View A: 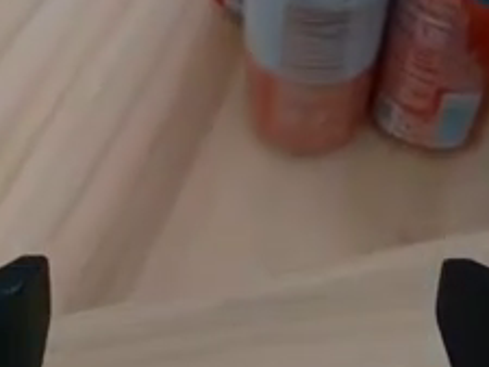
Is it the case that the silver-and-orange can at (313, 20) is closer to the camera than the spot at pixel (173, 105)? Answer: yes
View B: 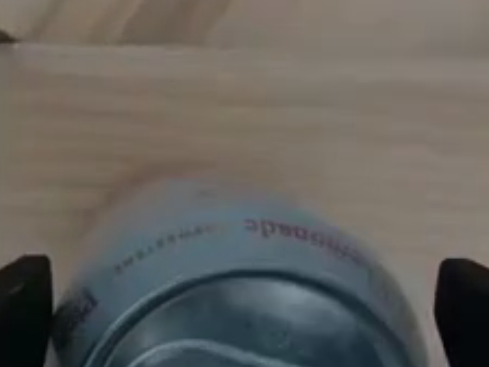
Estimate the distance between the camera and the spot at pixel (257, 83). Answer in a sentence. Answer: The depth at the spot at pixel (257, 83) is 0.221 m.
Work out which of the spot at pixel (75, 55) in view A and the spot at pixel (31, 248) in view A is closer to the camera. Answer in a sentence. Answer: Of the spot at pixel (75, 55) in view A and the spot at pixel (31, 248) in view A, the lower depth value goes to the spot at pixel (31, 248) in view A.
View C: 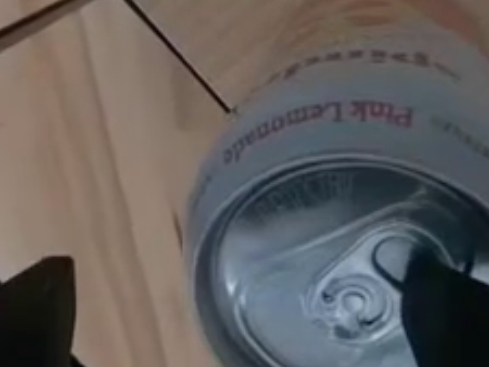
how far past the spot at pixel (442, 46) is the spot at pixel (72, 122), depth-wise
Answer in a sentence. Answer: How much farther the spot at pixel (72, 122) is than the spot at pixel (442, 46) from the camera: 0.151 m.
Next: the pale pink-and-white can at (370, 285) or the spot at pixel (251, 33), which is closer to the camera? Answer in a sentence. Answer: Between the pale pink-and-white can at (370, 285) and the spot at pixel (251, 33), the one more in the foreground is the pale pink-and-white can at (370, 285).
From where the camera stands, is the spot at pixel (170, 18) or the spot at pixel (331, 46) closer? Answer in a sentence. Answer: Looking at the spot at pixel (170, 18) and the spot at pixel (331, 46), what sits nearer the lens is the spot at pixel (331, 46).
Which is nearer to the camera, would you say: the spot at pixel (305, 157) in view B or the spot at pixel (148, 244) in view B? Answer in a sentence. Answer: Weighing the spot at pixel (305, 157) in view B against the spot at pixel (148, 244) in view B for camera distance, the nearer is the spot at pixel (148, 244) in view B.
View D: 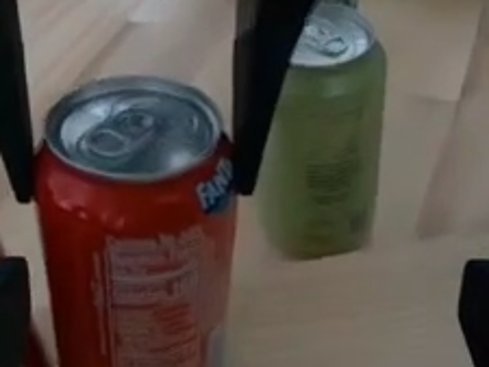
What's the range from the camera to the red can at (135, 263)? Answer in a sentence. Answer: The estimated depth of the red can at (135, 263) from the camera is 0.203 m.
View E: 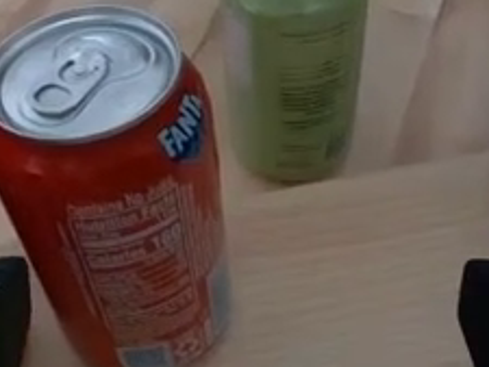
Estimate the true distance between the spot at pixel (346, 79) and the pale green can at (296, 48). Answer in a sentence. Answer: The pale green can at (296, 48) lies at a distance from the spot at pixel (346, 79) of about 0.036 m.
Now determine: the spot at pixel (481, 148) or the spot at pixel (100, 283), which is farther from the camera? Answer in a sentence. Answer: Of the two, the spot at pixel (481, 148) and the spot at pixel (100, 283), the farther is the spot at pixel (481, 148).
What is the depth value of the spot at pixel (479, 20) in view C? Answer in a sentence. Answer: The distance between the lens and the spot at pixel (479, 20) in view C is 0.212 m.
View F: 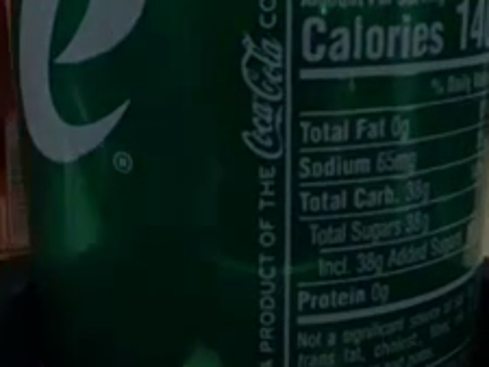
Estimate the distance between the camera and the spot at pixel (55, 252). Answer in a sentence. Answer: Looking through the camera, the spot at pixel (55, 252) is about 0.085 m away.
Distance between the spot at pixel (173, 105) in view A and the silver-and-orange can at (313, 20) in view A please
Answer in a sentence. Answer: Between the spot at pixel (173, 105) in view A and the silver-and-orange can at (313, 20) in view A, the distance is 0.124 m.
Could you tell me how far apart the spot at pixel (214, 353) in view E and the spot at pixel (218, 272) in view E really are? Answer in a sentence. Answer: As the crow flies, the spot at pixel (214, 353) in view E to the spot at pixel (218, 272) in view E is 0.048 m.
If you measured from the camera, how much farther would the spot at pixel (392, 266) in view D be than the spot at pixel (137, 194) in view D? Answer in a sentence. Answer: The spot at pixel (392, 266) in view D is farther from the camera than the spot at pixel (137, 194) in view D by 0.134 m.
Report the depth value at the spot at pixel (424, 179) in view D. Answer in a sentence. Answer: The camera is separated from the spot at pixel (424, 179) in view D by 0.432 m.
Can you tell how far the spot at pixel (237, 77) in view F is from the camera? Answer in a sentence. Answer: From where the picture was taken, the spot at pixel (237, 77) in view F is about 0.071 m away.
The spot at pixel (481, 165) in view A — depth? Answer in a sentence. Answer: As far as I can tell, the spot at pixel (481, 165) in view A is 0.375 m from the camera.
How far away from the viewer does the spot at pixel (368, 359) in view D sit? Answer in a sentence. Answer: The distance between the lens and the spot at pixel (368, 359) in view D is 0.299 m.
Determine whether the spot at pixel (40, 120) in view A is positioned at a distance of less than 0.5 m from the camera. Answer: yes
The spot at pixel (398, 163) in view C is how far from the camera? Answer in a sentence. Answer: The camera is separated from the spot at pixel (398, 163) in view C by 0.112 m.
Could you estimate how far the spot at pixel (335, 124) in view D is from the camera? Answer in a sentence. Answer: The spot at pixel (335, 124) in view D is at a depth of 0.324 m.
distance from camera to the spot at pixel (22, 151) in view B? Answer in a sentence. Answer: As far as I can tell, the spot at pixel (22, 151) in view B is 0.210 m from the camera.
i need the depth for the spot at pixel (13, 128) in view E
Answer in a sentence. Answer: The range from the camera to the spot at pixel (13, 128) in view E is 0.172 m.
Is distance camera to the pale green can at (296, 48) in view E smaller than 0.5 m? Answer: yes
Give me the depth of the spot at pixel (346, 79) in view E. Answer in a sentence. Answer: The distance between the lens and the spot at pixel (346, 79) in view E is 0.326 m.
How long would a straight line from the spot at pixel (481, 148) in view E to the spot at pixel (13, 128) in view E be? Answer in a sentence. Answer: The estimated distance from the spot at pixel (13, 128) in view E to the spot at pixel (481, 148) in view E is 0.283 m.
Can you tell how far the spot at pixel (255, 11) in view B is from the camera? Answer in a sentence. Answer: In camera coordinates, the spot at pixel (255, 11) in view B has a depth of 0.260 m.
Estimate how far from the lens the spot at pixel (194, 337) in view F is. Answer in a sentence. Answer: The spot at pixel (194, 337) in view F lies at roughly 0.079 m from the camera.
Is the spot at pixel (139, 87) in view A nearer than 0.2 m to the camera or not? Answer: no
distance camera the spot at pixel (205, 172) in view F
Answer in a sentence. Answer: The distance from the camera to the spot at pixel (205, 172) in view F is 0.074 m.
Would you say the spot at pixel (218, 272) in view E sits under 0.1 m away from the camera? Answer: no
